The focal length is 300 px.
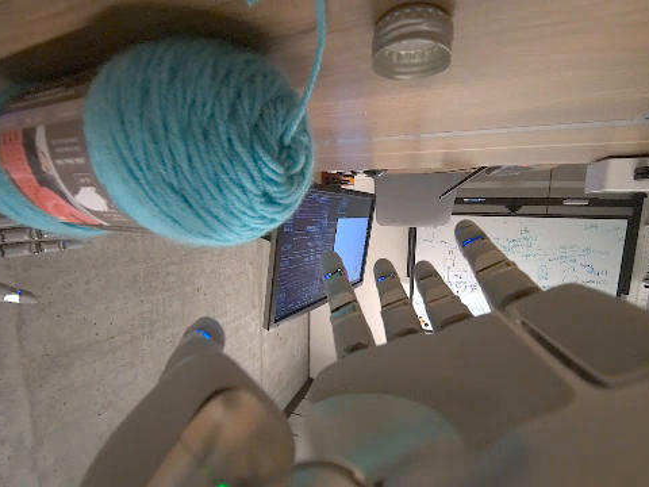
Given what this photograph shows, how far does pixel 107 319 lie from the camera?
1087mm

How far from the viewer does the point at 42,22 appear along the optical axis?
15.7 cm

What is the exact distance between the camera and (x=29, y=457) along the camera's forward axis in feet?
2.898

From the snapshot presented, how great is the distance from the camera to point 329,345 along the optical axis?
8.621ft

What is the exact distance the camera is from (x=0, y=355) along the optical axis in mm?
830

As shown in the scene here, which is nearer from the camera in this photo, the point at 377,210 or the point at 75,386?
the point at 75,386

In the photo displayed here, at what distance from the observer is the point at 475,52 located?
168 mm

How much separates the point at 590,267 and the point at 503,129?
6.388ft

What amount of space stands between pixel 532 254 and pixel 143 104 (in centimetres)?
213.8

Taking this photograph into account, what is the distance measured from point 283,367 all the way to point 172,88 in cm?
237.5

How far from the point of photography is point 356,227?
3.932ft

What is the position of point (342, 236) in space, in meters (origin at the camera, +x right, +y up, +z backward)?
(0.068, 0.023, -1.095)

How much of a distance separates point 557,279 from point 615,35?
6.771 ft

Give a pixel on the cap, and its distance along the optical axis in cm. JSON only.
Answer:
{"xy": [414, 39], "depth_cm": 13.1}

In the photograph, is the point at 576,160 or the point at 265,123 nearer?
the point at 265,123

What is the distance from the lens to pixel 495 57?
0.173 m

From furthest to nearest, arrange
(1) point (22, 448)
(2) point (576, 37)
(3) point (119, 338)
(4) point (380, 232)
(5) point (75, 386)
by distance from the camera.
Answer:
(4) point (380, 232) > (3) point (119, 338) > (5) point (75, 386) > (1) point (22, 448) > (2) point (576, 37)

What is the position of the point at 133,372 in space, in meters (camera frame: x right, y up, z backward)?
(-0.742, -0.464, -1.174)
